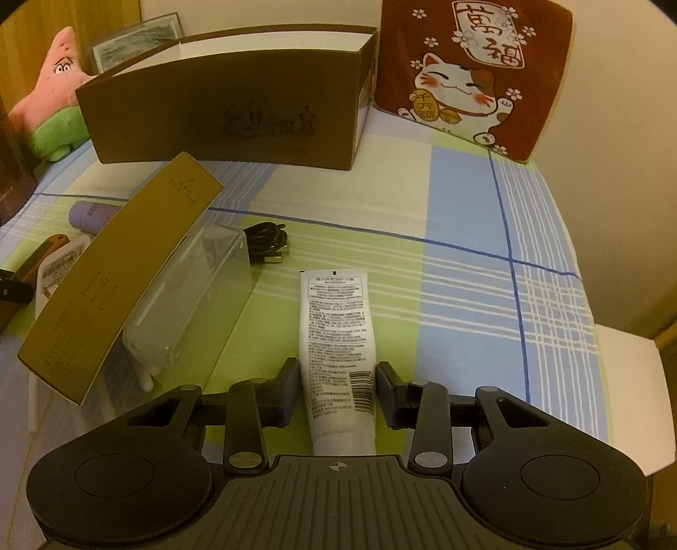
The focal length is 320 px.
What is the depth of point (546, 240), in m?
0.249
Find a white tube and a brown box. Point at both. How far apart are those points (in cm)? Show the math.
White tube: pixel (337, 350), depth ≈ 14.7 cm
Brown box: pixel (219, 98), depth ≈ 23.6 cm
Difference across the image ≈ 23.2 cm
Depth difference = 23.6 − 14.7 = 8.9 cm
Total distance = √(difference across the image² + depth difference²) = √(23.2² + 8.9²) = 24.8 cm
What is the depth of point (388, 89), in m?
0.356
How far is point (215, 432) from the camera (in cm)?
13.2
